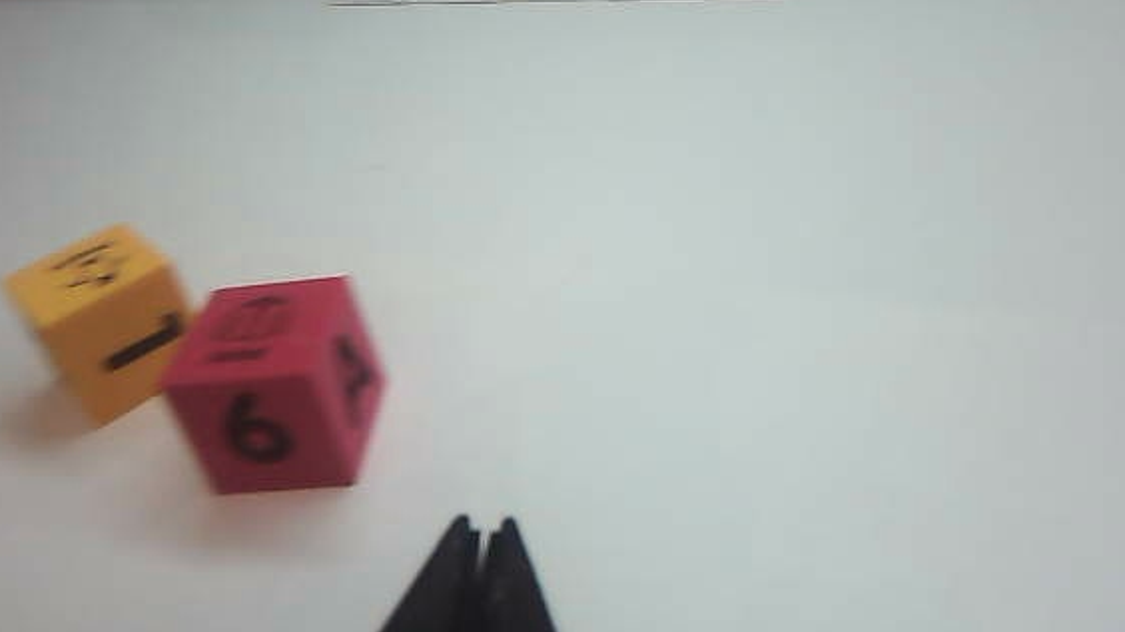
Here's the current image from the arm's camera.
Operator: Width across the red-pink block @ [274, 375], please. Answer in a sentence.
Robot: For the red-pink block @ [274, 375], the width is 3.0 inches.
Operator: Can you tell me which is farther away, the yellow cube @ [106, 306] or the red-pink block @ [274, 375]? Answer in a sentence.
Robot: Of the pair the yellow cube @ [106, 306] and the red-pink block @ [274, 375], the one farther out is the yellow cube.
